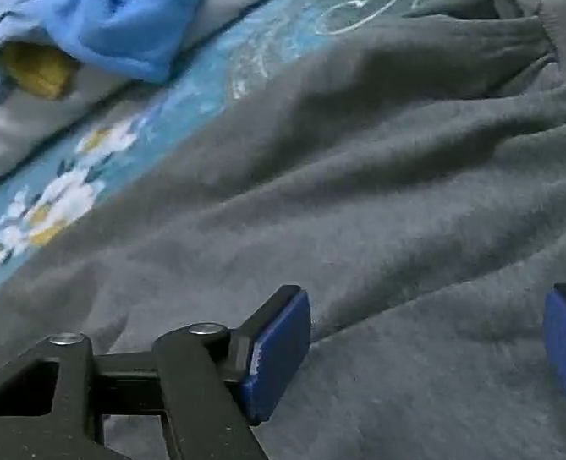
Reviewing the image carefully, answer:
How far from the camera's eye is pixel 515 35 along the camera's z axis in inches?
9.12

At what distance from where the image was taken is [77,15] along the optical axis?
46.2 centimetres

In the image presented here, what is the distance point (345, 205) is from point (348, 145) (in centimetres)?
3.1

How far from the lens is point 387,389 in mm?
189

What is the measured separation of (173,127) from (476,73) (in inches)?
9.61

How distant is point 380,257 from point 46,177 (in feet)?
1.285

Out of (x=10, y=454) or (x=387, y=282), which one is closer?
(x=10, y=454)

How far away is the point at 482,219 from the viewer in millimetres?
197

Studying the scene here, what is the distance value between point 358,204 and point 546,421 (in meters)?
0.121

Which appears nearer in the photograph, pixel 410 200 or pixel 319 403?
pixel 319 403

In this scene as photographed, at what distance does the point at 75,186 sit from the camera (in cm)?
46.9

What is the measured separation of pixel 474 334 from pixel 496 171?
6.8cm

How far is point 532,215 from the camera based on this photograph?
18.9 cm

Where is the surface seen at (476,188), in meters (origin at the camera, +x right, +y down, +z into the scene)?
(0.068, -0.014, 0.217)

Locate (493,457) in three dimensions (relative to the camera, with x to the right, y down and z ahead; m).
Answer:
(0.055, 0.064, 0.160)

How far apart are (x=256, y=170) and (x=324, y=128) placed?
0.126 ft

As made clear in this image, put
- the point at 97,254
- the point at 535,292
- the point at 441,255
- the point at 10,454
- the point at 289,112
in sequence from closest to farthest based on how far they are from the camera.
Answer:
1. the point at 10,454
2. the point at 535,292
3. the point at 441,255
4. the point at 289,112
5. the point at 97,254

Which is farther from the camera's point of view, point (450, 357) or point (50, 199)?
point (50, 199)

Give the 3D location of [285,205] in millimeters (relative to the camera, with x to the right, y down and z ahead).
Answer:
(1, -10, 271)

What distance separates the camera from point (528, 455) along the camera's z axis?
15.5 cm

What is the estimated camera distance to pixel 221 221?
287 millimetres

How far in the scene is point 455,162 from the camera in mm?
232

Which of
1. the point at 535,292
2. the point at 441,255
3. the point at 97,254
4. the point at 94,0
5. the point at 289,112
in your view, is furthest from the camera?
the point at 94,0
